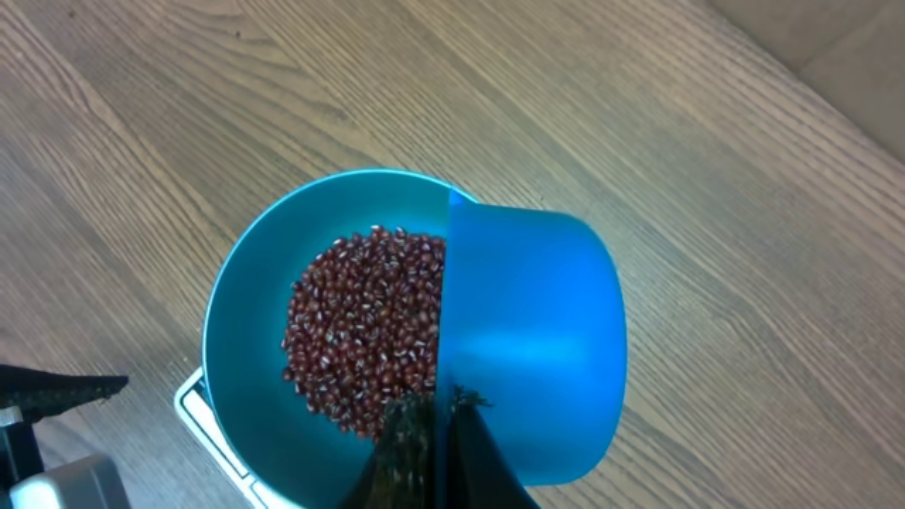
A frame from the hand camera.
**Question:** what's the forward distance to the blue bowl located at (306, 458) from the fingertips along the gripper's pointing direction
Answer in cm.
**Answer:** 10.1 cm

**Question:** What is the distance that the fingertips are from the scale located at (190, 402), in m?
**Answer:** 0.275 m

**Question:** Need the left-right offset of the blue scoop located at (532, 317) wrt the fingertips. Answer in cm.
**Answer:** 1.8 cm to the right

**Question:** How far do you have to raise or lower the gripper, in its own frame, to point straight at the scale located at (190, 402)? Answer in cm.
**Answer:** 14.4 cm down

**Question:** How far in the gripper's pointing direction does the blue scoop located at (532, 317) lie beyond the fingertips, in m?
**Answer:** 0.010 m

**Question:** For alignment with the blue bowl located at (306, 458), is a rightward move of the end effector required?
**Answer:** no

